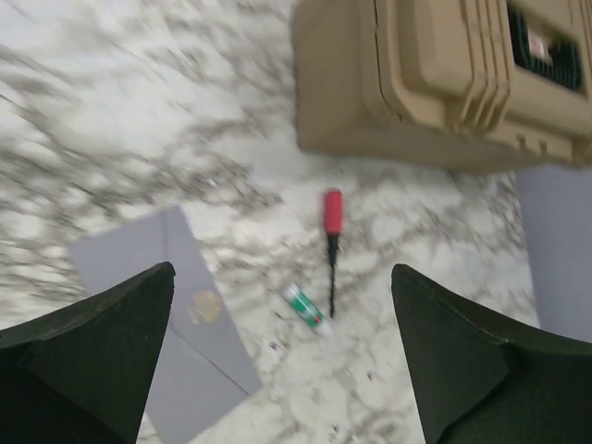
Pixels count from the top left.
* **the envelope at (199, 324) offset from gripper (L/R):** 96 millimeters to the left
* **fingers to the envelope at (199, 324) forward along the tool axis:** 82 millimeters
